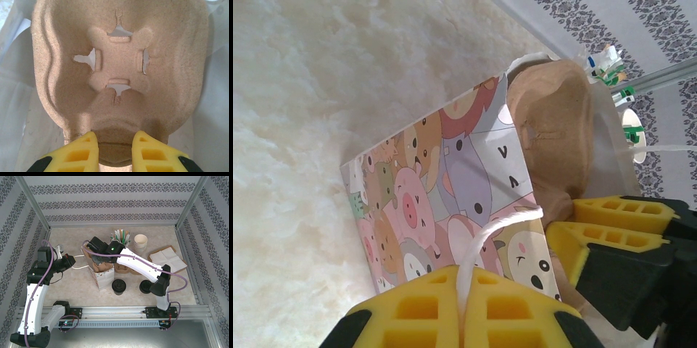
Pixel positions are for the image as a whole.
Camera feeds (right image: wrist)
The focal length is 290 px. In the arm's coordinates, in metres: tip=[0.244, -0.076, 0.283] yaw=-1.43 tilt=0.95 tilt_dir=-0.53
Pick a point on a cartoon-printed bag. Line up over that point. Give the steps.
Cartoon-printed bag: at (443, 188)
Spot straight below the gripper: (291, 254)
Error right in the image ≈ 0.032 m
Error up in the image ≈ 0.043 m
Image right, in the arm's axes = (cos(yaw), sin(yaw)) = (cos(-1.43), sin(-1.43)) = (0.140, -0.990)
Image up, in the arm's axes = (-sin(yaw), cos(yaw)) = (0.990, 0.140)
Move = error right × image right + error up × image up = 0.032 × (0.140, -0.990) + 0.043 × (0.990, 0.140) = (0.047, -0.026) m
New position = tip + move = (0.244, -0.076) + (0.047, -0.026) = (0.291, -0.102) m
Length of the move = √(0.047² + (-0.026)²) = 0.054 m
Lined up before the move (within 0.02 m)? 0.054 ≥ 0.02, so no
